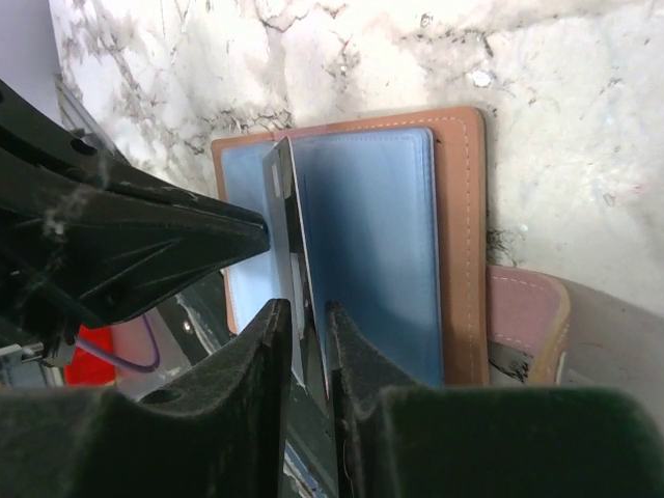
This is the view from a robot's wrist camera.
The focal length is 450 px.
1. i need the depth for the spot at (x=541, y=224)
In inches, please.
Around 4 in.
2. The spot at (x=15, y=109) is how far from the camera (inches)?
Around 6 in.
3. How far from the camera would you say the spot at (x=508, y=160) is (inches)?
Around 4 in.
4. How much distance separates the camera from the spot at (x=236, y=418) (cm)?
Around 6 cm.
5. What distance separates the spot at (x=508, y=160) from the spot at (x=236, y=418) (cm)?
Around 9 cm.
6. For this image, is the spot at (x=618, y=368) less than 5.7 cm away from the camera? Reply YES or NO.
NO.
